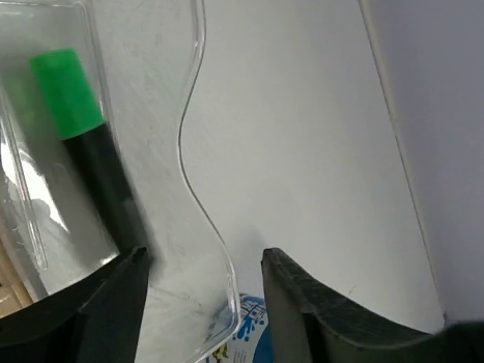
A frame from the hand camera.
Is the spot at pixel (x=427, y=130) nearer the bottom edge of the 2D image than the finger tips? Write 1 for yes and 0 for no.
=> 0
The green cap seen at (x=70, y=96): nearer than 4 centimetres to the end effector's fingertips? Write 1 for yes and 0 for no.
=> 0
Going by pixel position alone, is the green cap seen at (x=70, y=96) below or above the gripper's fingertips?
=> above
